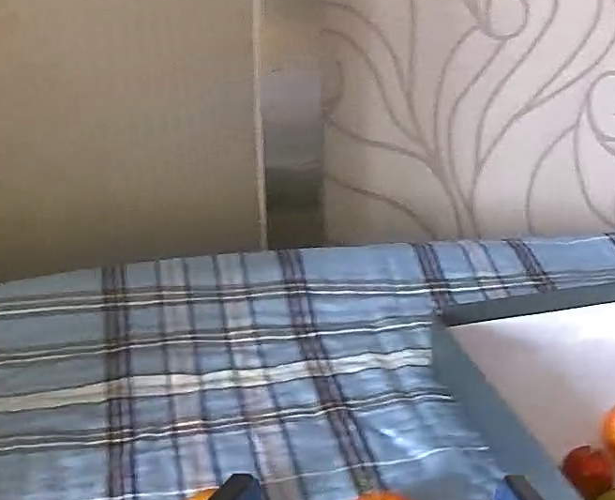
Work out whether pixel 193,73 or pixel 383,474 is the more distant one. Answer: pixel 193,73
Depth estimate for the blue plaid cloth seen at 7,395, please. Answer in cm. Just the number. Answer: 40.8
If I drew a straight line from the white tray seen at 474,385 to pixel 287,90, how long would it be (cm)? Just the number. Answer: 30.6
